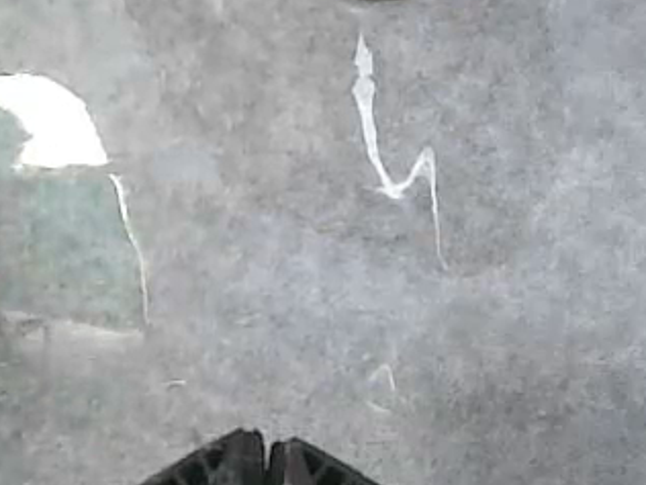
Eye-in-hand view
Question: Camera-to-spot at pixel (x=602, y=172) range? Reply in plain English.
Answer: Maybe 18.9 cm.

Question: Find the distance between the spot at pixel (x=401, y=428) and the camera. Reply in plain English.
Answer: Looks like 17.7 cm.

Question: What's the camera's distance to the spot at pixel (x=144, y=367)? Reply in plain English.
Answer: 19.0 cm from the camera.

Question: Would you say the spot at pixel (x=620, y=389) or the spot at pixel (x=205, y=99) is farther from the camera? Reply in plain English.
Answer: Farther: the spot at pixel (x=205, y=99)

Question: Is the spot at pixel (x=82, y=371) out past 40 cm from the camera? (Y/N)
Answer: N

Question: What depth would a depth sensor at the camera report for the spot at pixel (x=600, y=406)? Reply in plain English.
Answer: Around 17.3 cm.

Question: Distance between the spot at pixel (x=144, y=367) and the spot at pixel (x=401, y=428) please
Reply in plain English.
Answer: Around 5.5 cm, point to point.

